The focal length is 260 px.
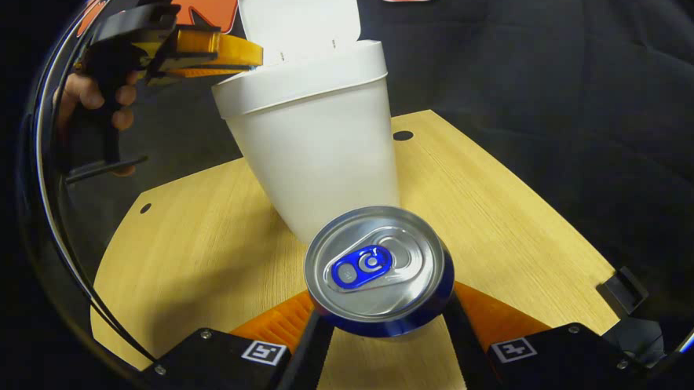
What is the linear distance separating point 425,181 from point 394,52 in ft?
1.245

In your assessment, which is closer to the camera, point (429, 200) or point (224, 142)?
point (429, 200)

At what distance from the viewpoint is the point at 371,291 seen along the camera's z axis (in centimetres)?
9.5

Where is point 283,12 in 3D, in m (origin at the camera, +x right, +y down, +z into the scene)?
(-0.116, -0.315, 0.283)

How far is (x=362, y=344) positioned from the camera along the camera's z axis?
21.6 centimetres

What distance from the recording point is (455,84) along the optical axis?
594 millimetres

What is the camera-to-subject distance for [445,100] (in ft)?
2.089

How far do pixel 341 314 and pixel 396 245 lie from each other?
4.1 centimetres

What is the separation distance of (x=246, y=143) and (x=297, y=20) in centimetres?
25.2

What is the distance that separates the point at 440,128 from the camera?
0.542m

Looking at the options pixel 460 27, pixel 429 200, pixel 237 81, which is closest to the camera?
pixel 237 81

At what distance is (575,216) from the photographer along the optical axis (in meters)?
0.543

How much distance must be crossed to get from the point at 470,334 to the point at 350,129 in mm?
213

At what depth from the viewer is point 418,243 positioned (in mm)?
99

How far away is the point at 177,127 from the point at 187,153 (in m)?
0.092

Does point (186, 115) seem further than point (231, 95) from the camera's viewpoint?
Yes

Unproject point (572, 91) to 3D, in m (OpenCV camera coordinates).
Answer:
(0.534, -0.279, 0.366)

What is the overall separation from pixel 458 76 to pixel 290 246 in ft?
2.085

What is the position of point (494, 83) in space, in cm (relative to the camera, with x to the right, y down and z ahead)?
(38.8, -33.9, 52.3)

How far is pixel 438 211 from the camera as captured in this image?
0.335 metres

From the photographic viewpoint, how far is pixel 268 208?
42.7cm

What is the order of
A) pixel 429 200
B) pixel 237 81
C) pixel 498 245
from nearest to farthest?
pixel 237 81
pixel 498 245
pixel 429 200

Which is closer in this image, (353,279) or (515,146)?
(353,279)
